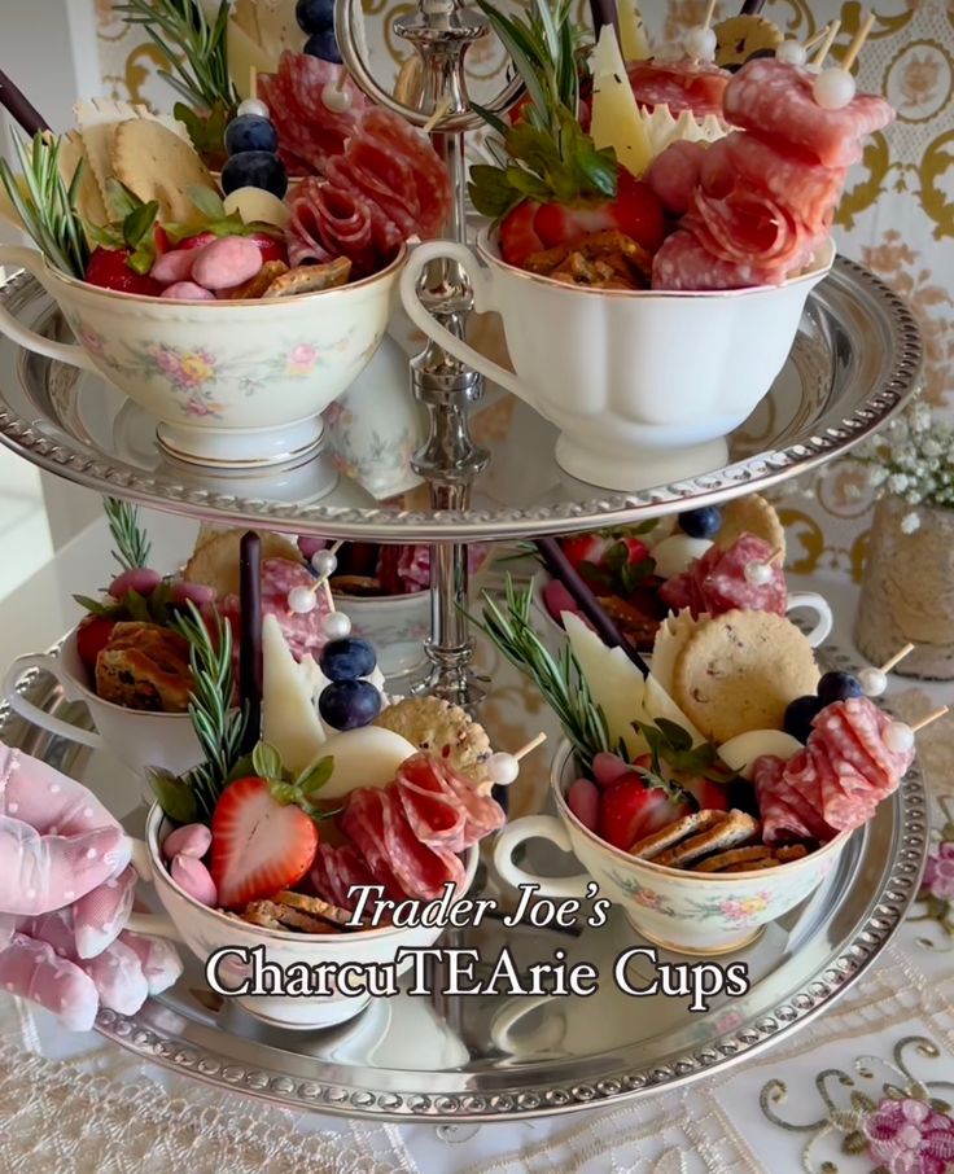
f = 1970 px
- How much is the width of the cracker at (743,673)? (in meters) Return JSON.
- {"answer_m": 0.046}
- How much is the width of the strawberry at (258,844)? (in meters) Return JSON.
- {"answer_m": 0.031}
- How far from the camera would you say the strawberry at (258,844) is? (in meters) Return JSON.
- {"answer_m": 0.583}
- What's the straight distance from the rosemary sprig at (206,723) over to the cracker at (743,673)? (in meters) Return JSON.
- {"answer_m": 0.171}
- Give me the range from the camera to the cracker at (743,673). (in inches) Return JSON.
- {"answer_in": 24.8}
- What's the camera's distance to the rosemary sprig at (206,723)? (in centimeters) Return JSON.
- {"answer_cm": 60.5}
